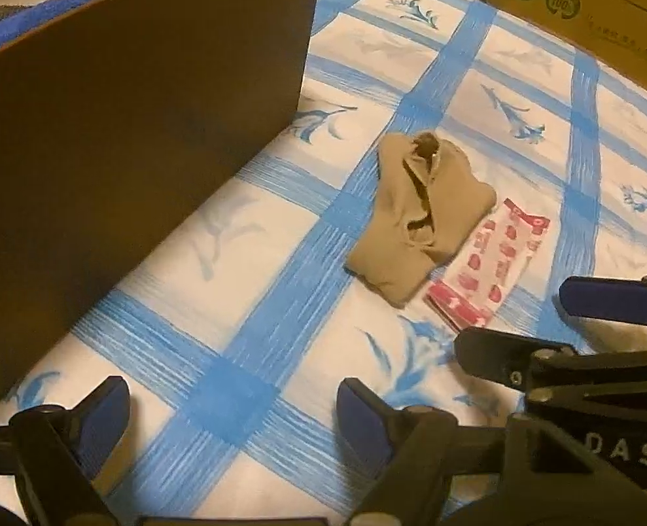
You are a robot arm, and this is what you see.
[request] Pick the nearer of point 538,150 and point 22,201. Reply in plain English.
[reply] When point 538,150 and point 22,201 are compared by distance to the camera, the closer is point 22,201.
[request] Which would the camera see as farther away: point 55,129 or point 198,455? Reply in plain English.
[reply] Between point 55,129 and point 198,455, the more distant from the lens is point 198,455.
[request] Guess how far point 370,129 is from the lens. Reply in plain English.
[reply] Point 370,129 has a depth from the camera of 28.2 centimeters.
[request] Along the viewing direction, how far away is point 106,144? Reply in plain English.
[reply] The range from the camera to point 106,144 is 13.7 centimeters.
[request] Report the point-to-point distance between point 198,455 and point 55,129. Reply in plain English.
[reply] The actual distance between point 198,455 and point 55,129 is close to 11.6 centimeters.
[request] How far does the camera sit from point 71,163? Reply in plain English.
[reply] As far as I can tell, point 71,163 is 12.6 centimeters from the camera.
